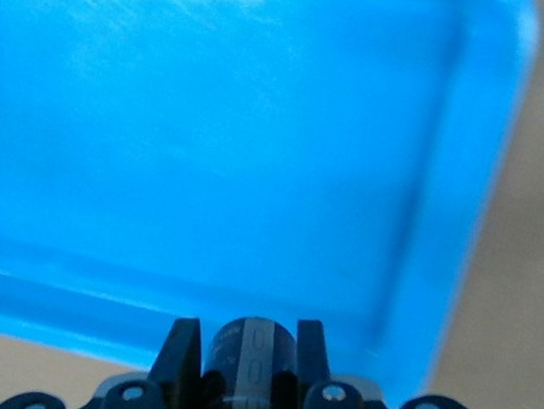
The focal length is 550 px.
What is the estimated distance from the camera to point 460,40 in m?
0.27

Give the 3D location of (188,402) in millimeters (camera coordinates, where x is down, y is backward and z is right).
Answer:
(50, -144, -21)

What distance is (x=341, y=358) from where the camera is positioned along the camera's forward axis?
1.144 ft

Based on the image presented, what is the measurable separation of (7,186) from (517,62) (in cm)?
29.9

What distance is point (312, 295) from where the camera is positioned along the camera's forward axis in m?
0.34

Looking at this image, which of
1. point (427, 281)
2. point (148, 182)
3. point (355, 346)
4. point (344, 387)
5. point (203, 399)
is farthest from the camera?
point (355, 346)

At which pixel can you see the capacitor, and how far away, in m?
[245, 395], 0.139 m

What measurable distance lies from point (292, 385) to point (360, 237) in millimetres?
182

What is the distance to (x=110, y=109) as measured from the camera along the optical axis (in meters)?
0.31

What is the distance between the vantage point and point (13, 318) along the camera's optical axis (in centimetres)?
34.5

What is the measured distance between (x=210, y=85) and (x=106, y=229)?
0.11 metres

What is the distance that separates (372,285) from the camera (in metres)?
0.33

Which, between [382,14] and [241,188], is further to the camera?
[241,188]

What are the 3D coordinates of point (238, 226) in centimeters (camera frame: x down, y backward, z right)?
(1.3, -32.9, -2.0)

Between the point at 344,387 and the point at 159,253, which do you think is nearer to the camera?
the point at 344,387

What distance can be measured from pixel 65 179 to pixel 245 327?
21.1 cm

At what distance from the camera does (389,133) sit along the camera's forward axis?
0.30 metres

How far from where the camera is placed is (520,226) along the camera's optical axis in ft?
1.01
